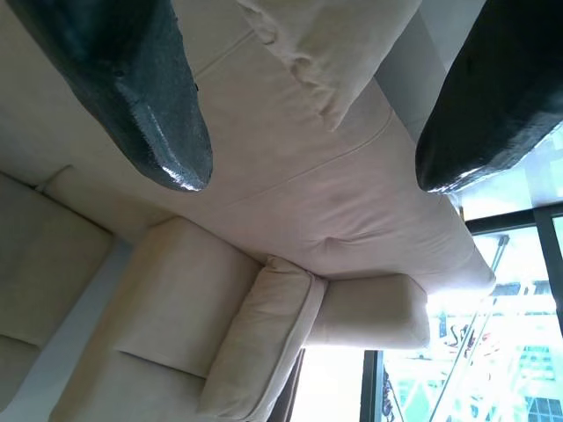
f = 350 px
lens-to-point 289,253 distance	1.017 m
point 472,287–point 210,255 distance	0.790 m
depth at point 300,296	1.054 m
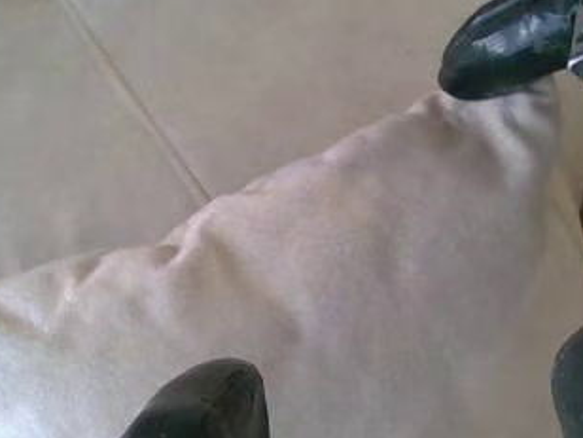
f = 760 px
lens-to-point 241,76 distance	0.428 m
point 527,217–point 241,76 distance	0.189 m
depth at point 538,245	0.308 m
